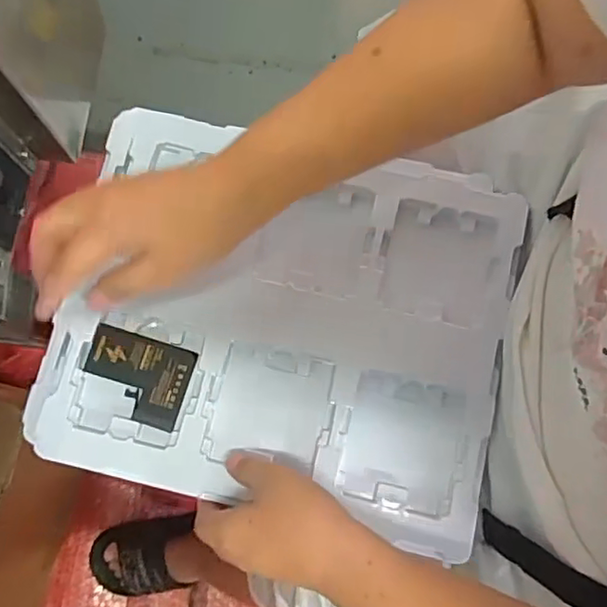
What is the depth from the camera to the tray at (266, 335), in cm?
45.8
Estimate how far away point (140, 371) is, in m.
0.441
